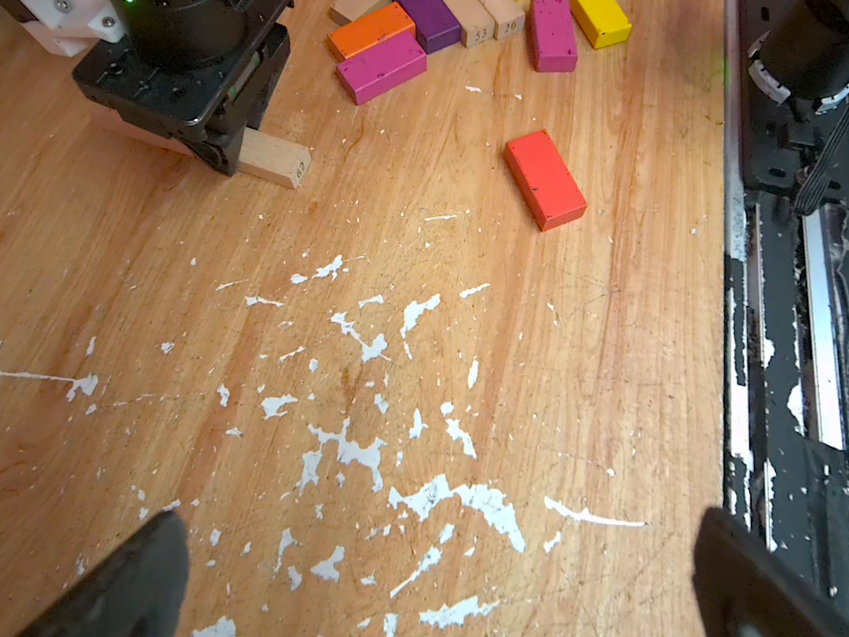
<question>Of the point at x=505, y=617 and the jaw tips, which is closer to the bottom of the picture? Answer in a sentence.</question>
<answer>The point at x=505, y=617 is closer to the bottom edge than the jaw tips.</answer>
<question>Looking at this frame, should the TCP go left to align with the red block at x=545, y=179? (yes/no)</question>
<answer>No</answer>
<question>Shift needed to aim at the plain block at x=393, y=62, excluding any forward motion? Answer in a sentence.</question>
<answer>The offset is 1.3 in to the left and 1.2 in up.</answer>
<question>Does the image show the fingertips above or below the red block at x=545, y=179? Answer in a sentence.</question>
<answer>The fingertips appear below the red block at x=545, y=179 in the image.</answer>
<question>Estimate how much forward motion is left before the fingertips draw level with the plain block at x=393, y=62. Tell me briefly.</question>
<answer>12.8 in from the fingertips.</answer>
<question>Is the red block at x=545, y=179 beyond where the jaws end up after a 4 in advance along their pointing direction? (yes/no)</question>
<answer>Yes</answer>
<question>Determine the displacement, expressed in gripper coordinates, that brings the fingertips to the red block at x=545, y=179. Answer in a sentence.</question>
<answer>It's 2.7 in to the right, 1.0 in down and 9.8 in forward in the gripper's frame.</answer>
